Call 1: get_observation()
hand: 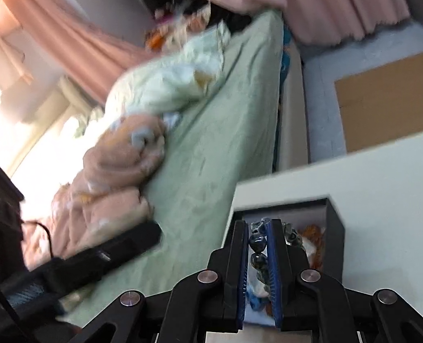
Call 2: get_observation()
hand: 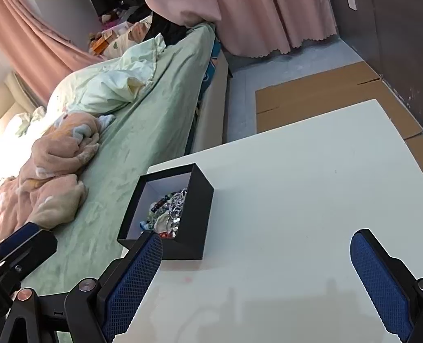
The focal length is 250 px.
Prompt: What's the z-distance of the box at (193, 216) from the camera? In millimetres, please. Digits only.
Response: 309

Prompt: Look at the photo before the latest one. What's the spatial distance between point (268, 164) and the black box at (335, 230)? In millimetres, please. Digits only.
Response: 343

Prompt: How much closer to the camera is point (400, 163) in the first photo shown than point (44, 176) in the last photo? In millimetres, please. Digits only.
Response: 376

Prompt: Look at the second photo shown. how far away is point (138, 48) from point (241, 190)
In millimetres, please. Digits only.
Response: 1094

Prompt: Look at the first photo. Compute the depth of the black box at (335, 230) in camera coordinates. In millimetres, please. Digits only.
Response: 193

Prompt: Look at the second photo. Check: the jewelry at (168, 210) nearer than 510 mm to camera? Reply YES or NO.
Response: YES

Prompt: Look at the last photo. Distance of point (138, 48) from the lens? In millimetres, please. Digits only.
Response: 1128

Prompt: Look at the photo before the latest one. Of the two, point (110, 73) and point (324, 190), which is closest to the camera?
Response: point (324, 190)

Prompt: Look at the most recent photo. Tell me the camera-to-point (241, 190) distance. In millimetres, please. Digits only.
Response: 349

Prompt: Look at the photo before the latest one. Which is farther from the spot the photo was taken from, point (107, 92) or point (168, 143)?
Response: point (107, 92)

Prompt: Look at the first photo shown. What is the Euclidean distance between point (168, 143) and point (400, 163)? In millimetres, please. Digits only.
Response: 572

